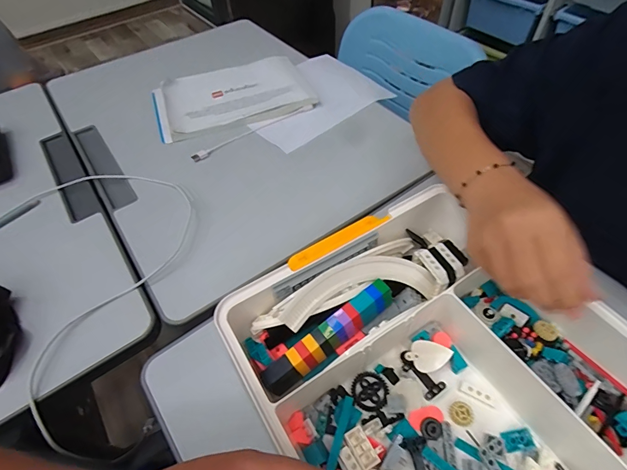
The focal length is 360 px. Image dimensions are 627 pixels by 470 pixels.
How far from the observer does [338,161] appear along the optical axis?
0.544 meters

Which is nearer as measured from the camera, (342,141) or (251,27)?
(342,141)

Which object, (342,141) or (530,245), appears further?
(342,141)

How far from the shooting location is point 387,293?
0.343 m

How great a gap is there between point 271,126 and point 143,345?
40.8 centimetres

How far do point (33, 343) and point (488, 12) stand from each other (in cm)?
165.7

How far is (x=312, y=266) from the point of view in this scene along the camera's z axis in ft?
1.182

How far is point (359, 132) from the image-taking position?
55.0 cm

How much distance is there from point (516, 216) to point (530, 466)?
208 millimetres

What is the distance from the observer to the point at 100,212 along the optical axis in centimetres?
50.7

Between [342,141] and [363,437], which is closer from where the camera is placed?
[363,437]

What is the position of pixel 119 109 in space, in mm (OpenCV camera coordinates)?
(-462, -299, 861)

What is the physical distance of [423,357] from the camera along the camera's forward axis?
356mm

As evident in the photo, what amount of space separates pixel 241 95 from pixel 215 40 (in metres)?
0.306

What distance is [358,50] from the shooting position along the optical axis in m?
0.872

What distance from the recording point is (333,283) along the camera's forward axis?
13.52 inches

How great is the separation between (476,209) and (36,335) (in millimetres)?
476

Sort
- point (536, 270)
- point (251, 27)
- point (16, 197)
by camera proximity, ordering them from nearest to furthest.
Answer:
point (536, 270) < point (16, 197) < point (251, 27)

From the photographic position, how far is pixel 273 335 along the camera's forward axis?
35.0 centimetres

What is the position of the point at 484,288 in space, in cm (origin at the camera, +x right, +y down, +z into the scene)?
(19.3, 6.0, 40.9)

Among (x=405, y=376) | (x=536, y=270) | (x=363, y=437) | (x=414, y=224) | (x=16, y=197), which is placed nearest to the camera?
(x=536, y=270)

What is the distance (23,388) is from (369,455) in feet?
1.158

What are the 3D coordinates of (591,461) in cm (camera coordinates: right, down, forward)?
(23.2, 18.9, 30.3)
